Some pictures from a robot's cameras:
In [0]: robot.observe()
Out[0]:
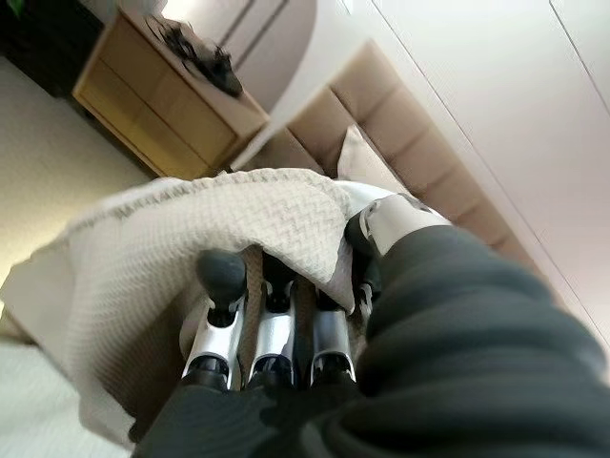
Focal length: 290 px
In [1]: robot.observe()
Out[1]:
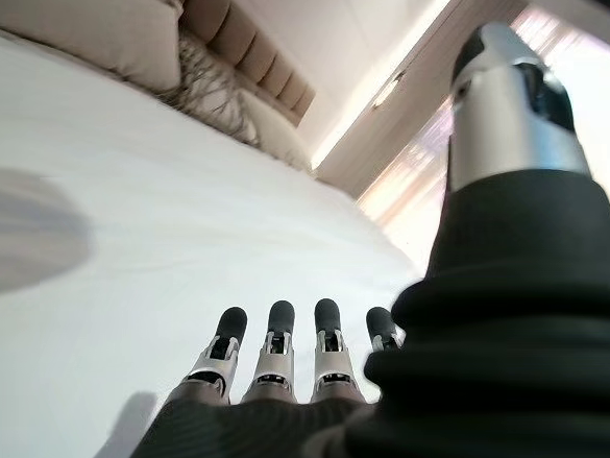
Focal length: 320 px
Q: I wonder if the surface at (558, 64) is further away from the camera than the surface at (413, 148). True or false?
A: False
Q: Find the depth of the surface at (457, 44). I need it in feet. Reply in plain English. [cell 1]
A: The estimated depth of the surface at (457, 44) from the camera is 7.9 feet.
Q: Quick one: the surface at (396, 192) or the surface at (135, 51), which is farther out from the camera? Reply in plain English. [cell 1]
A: Depth comparison of the surface at (135, 51) and the surface at (396, 192): the farther is the surface at (396, 192).
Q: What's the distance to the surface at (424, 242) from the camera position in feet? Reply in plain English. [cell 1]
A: The camera is separated from the surface at (424, 242) by 9.0 feet.
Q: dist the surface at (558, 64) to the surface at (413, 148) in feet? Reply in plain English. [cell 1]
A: distance from the surface at (558, 64) to the surface at (413, 148) is roughly 3.4 feet
